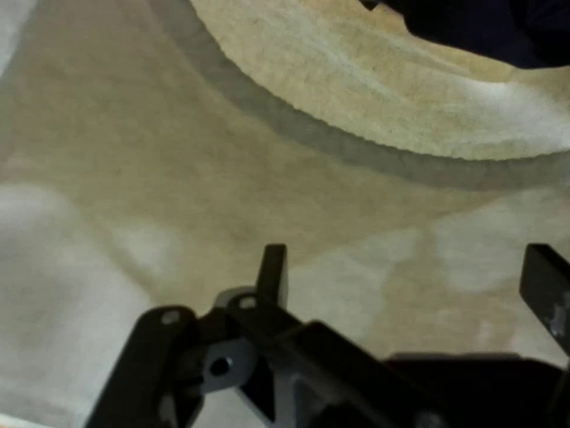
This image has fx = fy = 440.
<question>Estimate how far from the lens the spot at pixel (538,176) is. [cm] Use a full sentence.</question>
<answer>The camera is separated from the spot at pixel (538,176) by 26.4 cm.</answer>
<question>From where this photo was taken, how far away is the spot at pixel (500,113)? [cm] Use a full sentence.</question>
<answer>From the lens, the spot at pixel (500,113) is about 28.9 cm away.</answer>
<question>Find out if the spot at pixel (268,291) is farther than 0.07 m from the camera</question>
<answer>Yes.</answer>
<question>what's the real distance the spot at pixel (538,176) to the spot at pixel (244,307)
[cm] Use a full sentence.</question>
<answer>A straight line from the spot at pixel (538,176) to the spot at pixel (244,307) would be 23.2 cm long.</answer>
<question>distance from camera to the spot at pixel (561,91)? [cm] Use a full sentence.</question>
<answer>The spot at pixel (561,91) appears at a camera distance of 28.1 cm.</answer>
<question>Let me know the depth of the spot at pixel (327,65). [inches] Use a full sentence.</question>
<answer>The depth of the spot at pixel (327,65) is 12.0 in.</answer>
